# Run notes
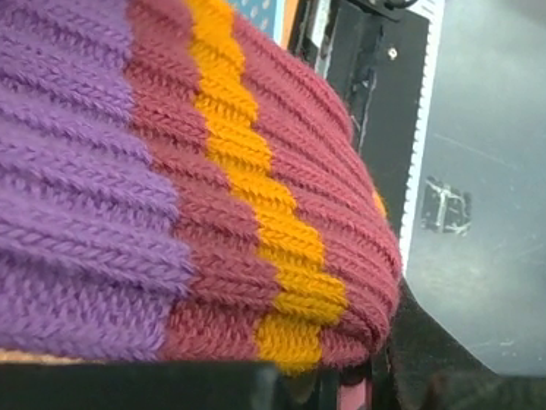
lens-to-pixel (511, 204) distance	59.6cm
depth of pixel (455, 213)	55.9cm
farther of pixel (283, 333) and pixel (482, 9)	pixel (482, 9)
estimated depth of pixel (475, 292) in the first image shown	55.7cm
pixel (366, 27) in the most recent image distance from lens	53.8cm
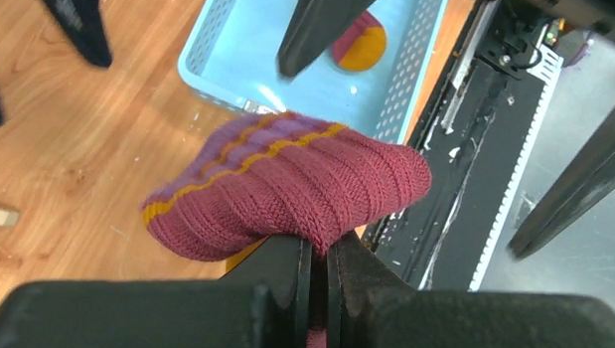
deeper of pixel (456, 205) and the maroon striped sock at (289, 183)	pixel (456, 205)
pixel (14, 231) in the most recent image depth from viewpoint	38.9cm
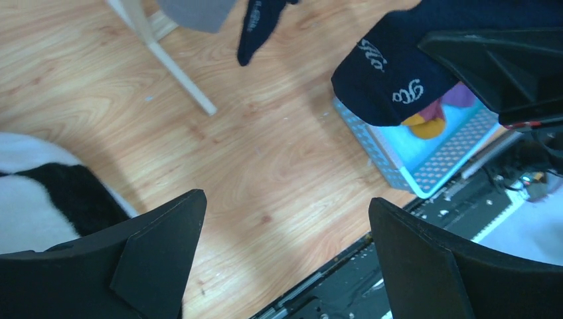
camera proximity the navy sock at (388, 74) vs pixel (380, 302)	the navy sock at (388, 74)
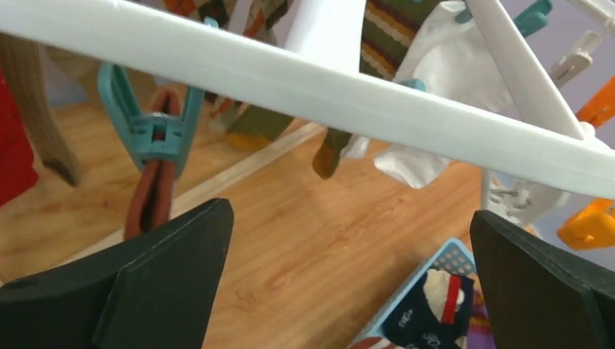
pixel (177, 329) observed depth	11.1cm
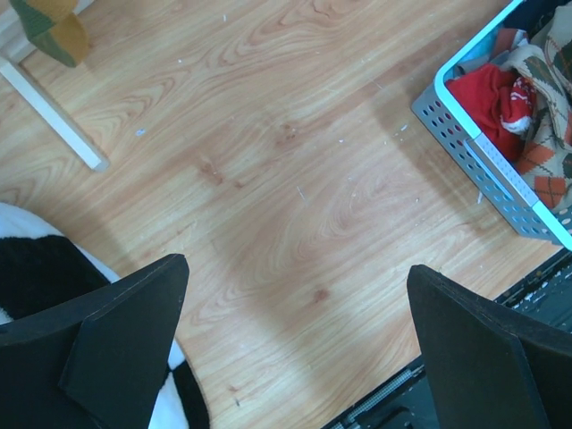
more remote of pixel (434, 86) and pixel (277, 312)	pixel (277, 312)
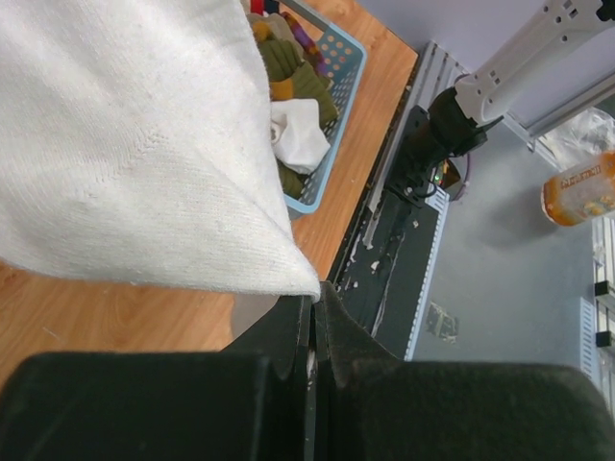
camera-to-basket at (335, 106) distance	51.3cm
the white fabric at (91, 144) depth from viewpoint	11.1cm
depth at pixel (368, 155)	62.7cm
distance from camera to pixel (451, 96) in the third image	52.9cm
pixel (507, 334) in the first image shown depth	57.1cm
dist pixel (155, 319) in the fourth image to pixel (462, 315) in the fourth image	57.1cm
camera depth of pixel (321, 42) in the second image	14.6cm
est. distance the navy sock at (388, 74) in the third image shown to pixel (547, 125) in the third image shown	10.4cm
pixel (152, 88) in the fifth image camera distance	39.3cm
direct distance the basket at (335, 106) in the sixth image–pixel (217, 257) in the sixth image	43.2cm
